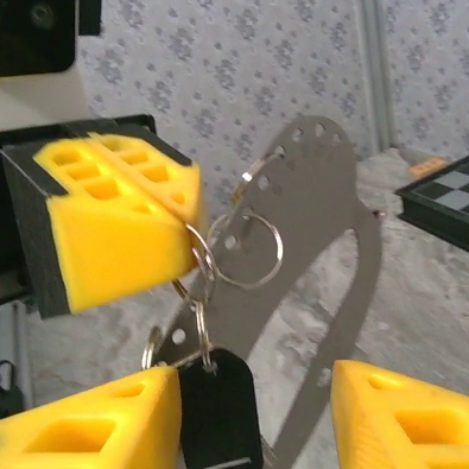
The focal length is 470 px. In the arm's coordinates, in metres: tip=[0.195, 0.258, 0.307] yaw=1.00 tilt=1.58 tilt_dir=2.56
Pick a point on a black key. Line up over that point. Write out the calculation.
Black key: pixel (220, 414)
Going straight down, the gripper lands at: (268, 426)
Gap right in the image ≈ -0.010 m
Gap up in the image ≈ 0.002 m
Image right, in the arm's axes = (cos(yaw), sin(yaw)) = (cos(1.00), sin(1.00)) = (0.540, 0.841)
Image up, in the arm's axes = (-sin(yaw), cos(yaw)) = (-0.841, 0.540)
Move = gap right * image right + gap up * image up = -0.010 * (0.540, 0.841) + 0.002 * (-0.841, 0.540) = (-0.007, -0.007) m
New position = tip + move = (0.195, 0.258) + (-0.007, -0.007) = (0.188, 0.251) m
Length of the move = sqrt((-0.007)^2 + (-0.007)^2) = 0.010 m
Lined up before the move (within 0.02 m)? 0.010 < 0.02, so yes
